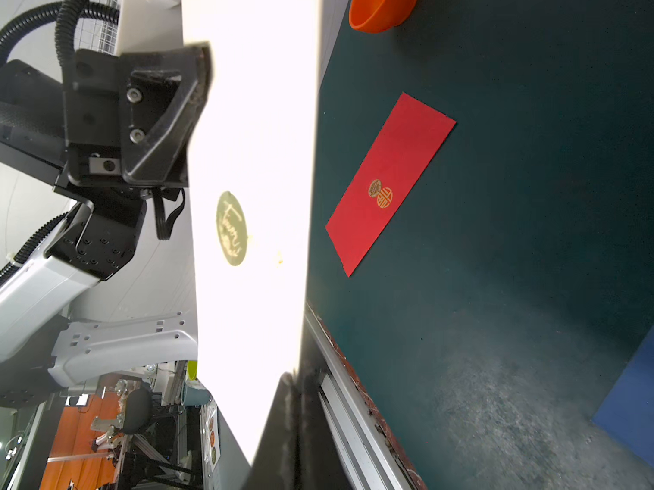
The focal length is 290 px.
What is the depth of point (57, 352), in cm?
34.9
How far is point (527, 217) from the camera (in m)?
0.227
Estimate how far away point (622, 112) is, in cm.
19.2
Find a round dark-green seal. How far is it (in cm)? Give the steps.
Position in the image: (232, 228)
Edges: (225, 191), (237, 265)
Size in pixels = √((237 - 225)² + (265 - 191)²) = 75 px
True size ≈ 3.2 cm
Depth = focal length · true size / size in pixels = 290 · 3.2 / 75 = 12.4 cm
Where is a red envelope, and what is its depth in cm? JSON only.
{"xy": [389, 182], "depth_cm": 37.0}
